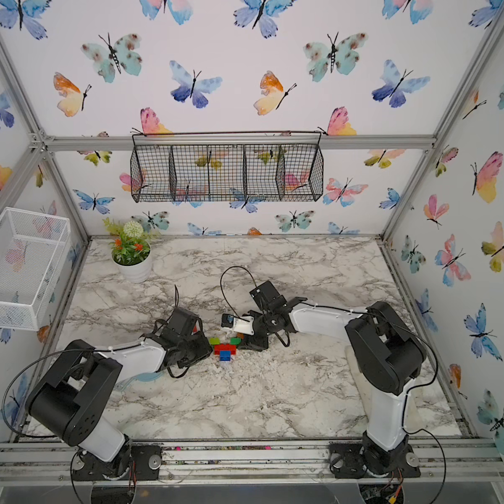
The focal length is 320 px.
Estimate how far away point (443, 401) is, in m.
0.849
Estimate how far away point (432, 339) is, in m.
1.012
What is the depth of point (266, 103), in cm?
89.1
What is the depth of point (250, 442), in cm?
79.1
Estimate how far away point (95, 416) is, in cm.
47.5
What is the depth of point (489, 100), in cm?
79.1
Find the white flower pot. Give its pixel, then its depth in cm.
(135, 272), 104.6 cm
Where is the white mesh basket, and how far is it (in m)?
(16, 270), 0.884 m
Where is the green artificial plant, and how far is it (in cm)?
(130, 245), 98.8 cm
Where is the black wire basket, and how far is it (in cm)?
(231, 165), 99.0 cm
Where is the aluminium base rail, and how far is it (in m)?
(449, 460), 0.770 m
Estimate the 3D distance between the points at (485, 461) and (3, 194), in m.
1.349
